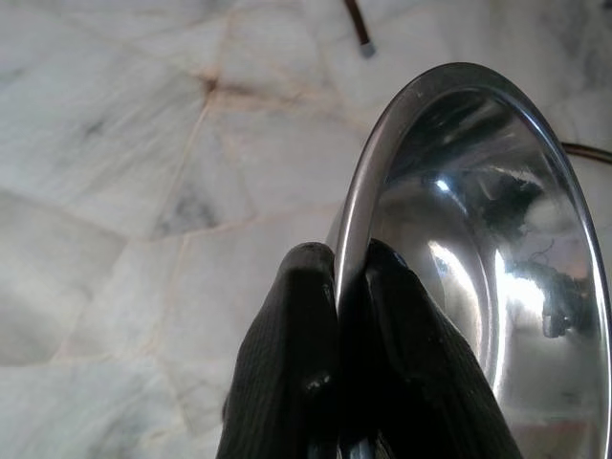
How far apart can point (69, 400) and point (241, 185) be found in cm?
44.4

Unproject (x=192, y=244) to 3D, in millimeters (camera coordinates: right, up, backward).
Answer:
(-201, -28, -670)

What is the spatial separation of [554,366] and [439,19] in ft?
2.829

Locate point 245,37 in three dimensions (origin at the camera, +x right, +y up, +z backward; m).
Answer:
(-0.126, 0.376, -0.764)

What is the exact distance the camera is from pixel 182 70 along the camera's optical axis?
72.6 cm

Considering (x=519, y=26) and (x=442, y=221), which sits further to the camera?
(x=519, y=26)

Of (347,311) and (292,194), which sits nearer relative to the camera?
(347,311)

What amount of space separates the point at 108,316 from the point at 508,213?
2.121 feet

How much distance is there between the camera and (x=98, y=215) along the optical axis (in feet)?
2.152

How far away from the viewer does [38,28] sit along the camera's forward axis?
747 mm

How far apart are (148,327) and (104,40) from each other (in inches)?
21.51

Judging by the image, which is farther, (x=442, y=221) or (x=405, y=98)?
(x=442, y=221)

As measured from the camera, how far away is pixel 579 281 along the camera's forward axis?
0.547 feet

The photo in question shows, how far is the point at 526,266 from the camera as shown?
17.1 centimetres

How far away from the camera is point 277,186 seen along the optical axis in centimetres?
70.6

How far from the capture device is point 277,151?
0.717 m

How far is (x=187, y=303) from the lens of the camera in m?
0.656

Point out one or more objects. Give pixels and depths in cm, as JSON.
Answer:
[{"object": "steel bowl", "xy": [478, 268], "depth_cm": 16.9}]
